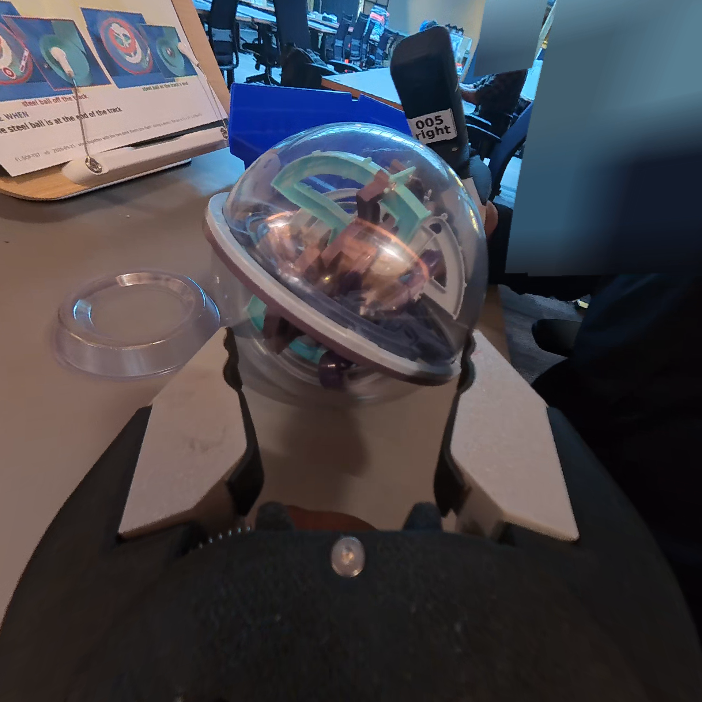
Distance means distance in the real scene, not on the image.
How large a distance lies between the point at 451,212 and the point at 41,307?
11.22 inches

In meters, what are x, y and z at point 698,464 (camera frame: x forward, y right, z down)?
(0.209, 0.246, 0.081)

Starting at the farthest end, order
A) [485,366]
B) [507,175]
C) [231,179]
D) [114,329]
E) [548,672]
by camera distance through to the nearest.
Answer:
[507,175], [231,179], [114,329], [485,366], [548,672]

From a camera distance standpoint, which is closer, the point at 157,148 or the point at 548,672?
the point at 548,672

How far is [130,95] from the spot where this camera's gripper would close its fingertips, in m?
0.364

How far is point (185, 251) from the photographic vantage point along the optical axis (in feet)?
0.969

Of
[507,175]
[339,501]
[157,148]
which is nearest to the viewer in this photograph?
[339,501]

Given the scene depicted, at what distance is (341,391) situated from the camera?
0.124 metres

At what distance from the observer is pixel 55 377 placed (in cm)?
18.5

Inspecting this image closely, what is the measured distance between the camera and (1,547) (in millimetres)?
131

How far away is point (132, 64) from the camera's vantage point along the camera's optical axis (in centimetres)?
30.5

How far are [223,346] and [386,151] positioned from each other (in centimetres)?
10.5

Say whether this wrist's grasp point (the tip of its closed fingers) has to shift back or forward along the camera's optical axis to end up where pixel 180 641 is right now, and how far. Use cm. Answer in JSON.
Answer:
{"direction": "back", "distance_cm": 11.1}

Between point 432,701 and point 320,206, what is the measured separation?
12.7cm

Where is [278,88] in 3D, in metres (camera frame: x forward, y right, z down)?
(0.418, -0.103, -0.372)

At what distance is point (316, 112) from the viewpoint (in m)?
0.486

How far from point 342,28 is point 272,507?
23.947ft

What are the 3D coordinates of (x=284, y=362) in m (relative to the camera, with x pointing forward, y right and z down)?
(0.120, -0.027, 0.005)

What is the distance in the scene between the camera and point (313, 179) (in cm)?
11.8

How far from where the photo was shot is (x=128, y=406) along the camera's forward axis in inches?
7.22

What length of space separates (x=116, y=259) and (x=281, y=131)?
1.101 feet

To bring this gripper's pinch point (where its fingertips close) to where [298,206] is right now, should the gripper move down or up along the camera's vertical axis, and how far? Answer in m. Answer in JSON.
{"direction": "up", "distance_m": 0.041}

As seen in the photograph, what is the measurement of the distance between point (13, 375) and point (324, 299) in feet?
0.703

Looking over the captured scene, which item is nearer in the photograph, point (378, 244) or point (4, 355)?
point (378, 244)

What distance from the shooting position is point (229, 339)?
0.120 m

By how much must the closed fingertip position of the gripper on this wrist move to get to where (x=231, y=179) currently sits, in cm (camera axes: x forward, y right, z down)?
(27.1, -17.2, -23.1)

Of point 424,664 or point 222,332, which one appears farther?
point 222,332
